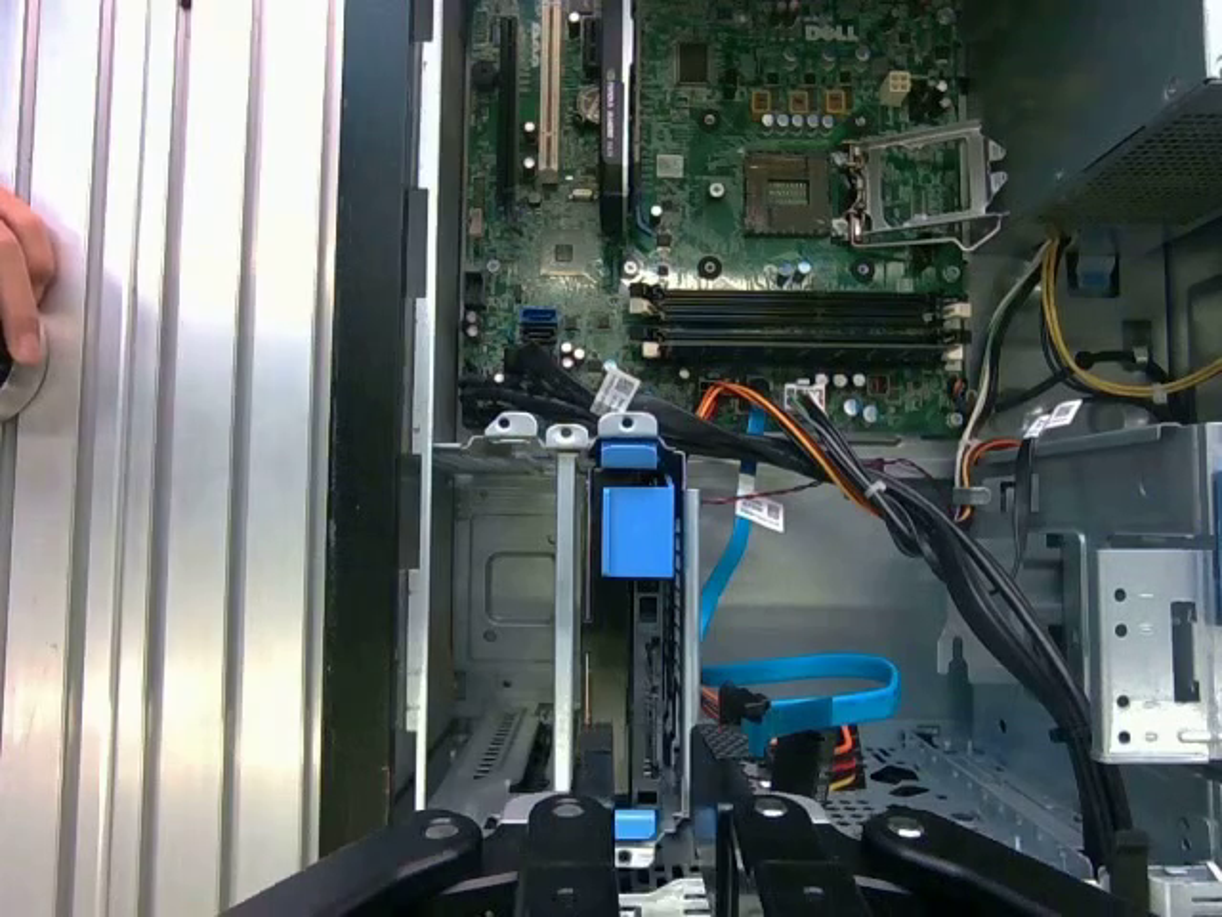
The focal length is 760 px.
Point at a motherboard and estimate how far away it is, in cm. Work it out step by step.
Pixel: (663, 190)
Edge pixels: (466, 217), (934, 217)
Span in the image = 934 − 466 = 468 px
Real span ≈ 22.4 cm
Depth = focal length × real span ÷ span in the image = 760 × 22.4 ÷ 468 = 36.4 cm
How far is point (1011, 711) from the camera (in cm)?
33.3
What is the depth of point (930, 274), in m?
0.373
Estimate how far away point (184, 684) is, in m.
0.376
